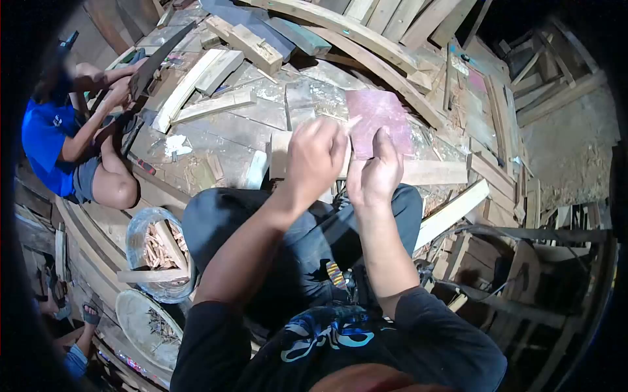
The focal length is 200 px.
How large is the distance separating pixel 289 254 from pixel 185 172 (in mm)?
549

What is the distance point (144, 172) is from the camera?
1.954 feet

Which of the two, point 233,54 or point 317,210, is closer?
point 317,210

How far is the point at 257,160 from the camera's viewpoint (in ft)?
2.191

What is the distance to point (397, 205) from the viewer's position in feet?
1.566

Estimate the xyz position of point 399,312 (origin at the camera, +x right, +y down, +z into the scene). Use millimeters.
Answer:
(136, 208, 282)

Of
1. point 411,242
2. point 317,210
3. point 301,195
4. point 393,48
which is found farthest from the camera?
point 393,48

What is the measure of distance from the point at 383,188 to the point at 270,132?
1.905 feet

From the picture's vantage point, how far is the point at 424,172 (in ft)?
2.595

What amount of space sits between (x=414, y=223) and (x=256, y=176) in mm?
514

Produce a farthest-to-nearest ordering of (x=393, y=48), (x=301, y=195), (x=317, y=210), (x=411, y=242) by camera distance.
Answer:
(x=393, y=48)
(x=317, y=210)
(x=411, y=242)
(x=301, y=195)

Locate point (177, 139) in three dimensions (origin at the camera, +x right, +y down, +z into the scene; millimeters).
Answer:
(-590, -217, 645)

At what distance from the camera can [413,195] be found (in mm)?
488

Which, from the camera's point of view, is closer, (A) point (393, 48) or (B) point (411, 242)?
(B) point (411, 242)

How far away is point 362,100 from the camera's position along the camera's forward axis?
249 mm

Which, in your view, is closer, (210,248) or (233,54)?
(210,248)

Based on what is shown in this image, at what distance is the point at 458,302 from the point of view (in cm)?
55.1

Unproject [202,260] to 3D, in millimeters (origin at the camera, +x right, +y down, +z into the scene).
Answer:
(-198, 114, 278)

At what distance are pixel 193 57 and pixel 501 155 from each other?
194.0cm

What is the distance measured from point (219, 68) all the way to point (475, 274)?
1.572 metres

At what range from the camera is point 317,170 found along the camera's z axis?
0.833 ft

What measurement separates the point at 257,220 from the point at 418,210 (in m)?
0.417

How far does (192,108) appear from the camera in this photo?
657 mm
